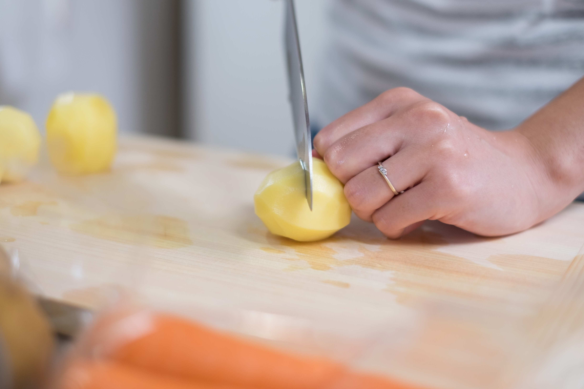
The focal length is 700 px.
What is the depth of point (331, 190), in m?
0.43
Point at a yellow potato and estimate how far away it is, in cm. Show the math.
Pixel: (294, 205)
Edges: (253, 196), (350, 210)
Size in pixels = sqrt((350 - 253)**2 + (210 - 196)**2) = 98 px
True size ~ 6.0 cm
Distance = focal length * true size / size in pixels = 700 * 6.0 / 98 = 42.9 cm
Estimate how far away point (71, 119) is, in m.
0.55
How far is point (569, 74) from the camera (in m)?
0.56
